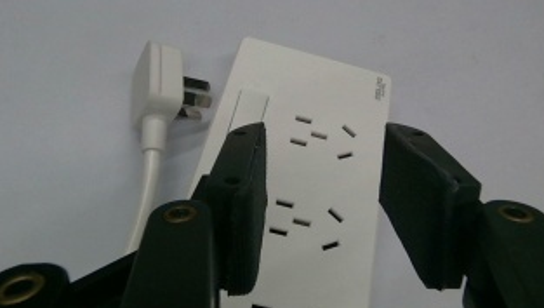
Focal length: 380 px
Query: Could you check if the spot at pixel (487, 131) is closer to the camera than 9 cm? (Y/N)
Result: N.
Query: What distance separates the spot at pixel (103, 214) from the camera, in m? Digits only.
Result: 0.184
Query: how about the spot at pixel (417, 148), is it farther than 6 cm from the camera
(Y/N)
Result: Y.
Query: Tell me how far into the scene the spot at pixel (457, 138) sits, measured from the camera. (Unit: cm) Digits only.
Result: 22.0
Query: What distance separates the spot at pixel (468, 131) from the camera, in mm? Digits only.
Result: 223
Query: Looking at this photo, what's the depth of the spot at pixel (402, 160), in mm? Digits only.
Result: 95
